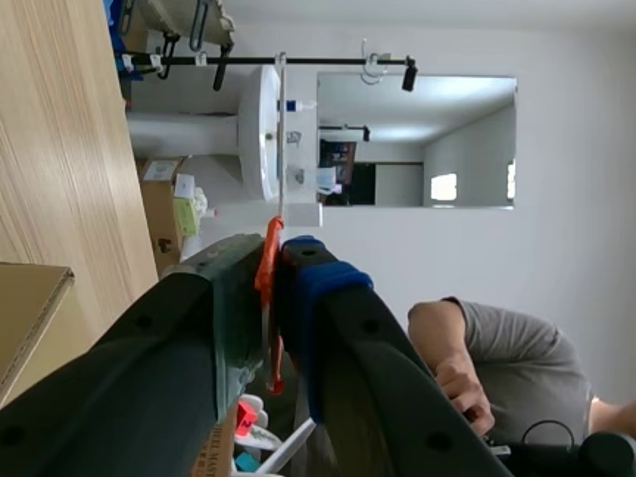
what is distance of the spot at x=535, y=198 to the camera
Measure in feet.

8.3 feet

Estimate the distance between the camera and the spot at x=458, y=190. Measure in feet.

8.8 feet

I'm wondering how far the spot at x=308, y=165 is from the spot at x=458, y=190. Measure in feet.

2.4 feet

